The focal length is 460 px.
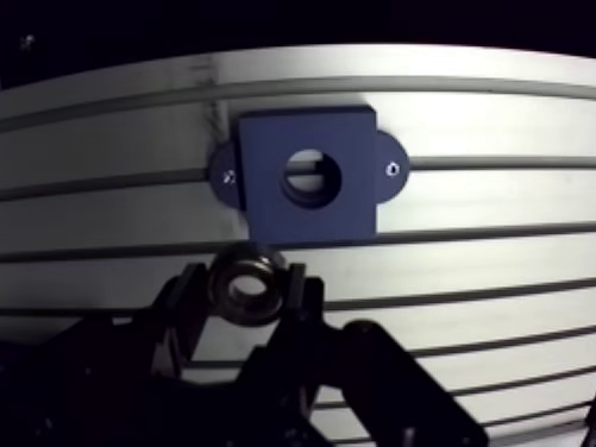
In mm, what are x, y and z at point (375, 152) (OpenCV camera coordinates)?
(42, -39, 247)

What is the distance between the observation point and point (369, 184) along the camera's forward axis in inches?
9.98

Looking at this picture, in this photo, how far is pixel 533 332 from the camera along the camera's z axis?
32.5 cm

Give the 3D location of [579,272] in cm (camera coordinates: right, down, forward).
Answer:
(21.8, 3.7, 30.3)

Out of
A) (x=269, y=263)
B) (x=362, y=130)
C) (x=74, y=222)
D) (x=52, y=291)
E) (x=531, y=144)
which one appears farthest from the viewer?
(x=52, y=291)

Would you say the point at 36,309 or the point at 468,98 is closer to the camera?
the point at 468,98

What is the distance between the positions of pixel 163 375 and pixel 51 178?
0.711ft

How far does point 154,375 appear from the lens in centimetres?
10.6

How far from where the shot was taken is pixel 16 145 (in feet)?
0.879

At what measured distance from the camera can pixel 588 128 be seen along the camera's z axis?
0.260 m

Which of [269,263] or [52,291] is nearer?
[269,263]

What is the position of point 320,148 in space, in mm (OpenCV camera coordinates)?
(12, -41, 246)

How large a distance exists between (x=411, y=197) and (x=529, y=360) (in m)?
0.191

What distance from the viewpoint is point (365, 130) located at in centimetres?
24.2

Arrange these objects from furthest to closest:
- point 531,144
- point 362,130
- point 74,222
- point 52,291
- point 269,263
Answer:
point 52,291 → point 74,222 → point 531,144 → point 362,130 → point 269,263

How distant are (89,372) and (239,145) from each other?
0.176 metres

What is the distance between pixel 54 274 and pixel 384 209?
0.244m

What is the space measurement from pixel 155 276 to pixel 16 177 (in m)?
0.125

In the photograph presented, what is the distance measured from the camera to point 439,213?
11.24 inches

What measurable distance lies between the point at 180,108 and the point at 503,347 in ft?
0.982

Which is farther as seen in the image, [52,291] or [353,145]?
[52,291]

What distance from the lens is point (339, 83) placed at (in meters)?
0.259

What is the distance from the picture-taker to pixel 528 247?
0.295m
